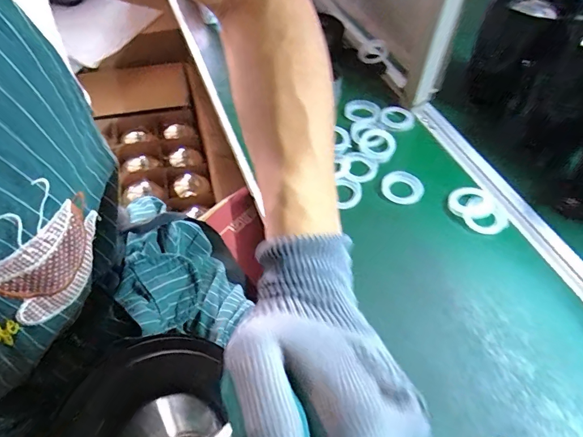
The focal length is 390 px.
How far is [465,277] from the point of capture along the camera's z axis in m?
0.505

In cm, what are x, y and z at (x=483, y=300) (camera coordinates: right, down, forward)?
(24.0, 10.3, 48.5)

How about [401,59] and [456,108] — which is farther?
[456,108]

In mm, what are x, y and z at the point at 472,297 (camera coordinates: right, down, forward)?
(228, 100, 487)

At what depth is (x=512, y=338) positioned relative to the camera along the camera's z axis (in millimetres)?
458

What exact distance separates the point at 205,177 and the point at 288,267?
78.1cm

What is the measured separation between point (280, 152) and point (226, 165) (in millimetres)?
744

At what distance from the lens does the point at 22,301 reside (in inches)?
9.10

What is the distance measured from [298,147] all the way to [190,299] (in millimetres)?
218

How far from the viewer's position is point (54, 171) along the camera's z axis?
20.3cm

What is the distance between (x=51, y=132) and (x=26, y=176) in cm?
2.5

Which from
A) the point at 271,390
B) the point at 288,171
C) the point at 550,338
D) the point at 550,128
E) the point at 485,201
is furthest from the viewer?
the point at 550,128

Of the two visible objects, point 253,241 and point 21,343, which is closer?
point 21,343

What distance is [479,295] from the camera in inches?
19.26

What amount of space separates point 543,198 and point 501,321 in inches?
10.30

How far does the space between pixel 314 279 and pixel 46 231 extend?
14.9cm

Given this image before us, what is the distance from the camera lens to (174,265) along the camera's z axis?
37.9 centimetres

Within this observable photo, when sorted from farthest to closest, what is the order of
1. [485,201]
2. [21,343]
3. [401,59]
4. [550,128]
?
[401,59], [550,128], [485,201], [21,343]

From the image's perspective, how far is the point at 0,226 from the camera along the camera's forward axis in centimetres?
19.1

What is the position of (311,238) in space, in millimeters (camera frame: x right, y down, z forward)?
(11, 11, 209)

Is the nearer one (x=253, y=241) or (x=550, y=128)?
(x=253, y=241)

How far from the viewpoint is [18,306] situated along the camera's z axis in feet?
0.761

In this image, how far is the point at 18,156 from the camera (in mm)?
181
